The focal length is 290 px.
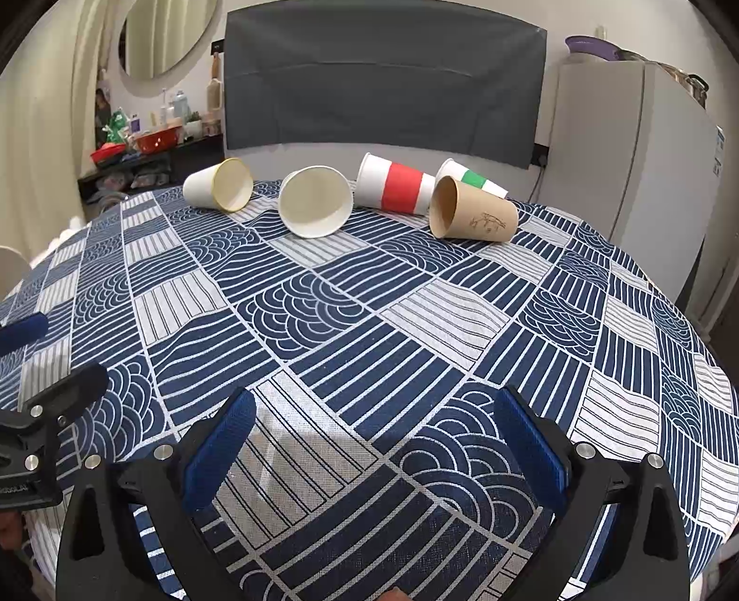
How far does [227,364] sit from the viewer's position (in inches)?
6.14

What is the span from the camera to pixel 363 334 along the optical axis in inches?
7.29

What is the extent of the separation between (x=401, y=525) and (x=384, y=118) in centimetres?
105.2

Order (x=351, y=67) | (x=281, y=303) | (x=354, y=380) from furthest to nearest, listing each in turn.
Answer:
(x=351, y=67) > (x=281, y=303) > (x=354, y=380)

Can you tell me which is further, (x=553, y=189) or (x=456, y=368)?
(x=553, y=189)

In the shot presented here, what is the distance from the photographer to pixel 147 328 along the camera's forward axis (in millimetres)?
171

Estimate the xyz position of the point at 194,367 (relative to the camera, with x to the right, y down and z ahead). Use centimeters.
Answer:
(-10.5, 4.0, 15.1)

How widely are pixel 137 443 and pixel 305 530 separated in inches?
3.89

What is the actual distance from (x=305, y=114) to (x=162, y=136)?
0.497 meters

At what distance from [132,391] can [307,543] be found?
5.22 inches

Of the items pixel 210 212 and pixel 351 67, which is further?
pixel 351 67

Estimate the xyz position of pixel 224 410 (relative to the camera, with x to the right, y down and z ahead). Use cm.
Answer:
(-4.9, 3.7, 8.6)

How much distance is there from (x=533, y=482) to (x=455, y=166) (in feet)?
1.217

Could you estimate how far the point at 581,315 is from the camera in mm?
217

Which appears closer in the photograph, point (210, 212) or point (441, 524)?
point (441, 524)

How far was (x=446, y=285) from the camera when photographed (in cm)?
23.7

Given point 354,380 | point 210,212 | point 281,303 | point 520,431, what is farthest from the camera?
point 210,212

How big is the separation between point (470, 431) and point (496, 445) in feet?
0.051

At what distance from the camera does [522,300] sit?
0.751ft

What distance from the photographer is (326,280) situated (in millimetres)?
232

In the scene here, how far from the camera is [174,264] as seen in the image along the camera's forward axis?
241 mm

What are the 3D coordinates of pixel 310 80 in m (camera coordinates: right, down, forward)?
(-0.205, -0.759, 0.786)

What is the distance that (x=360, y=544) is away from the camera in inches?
3.40
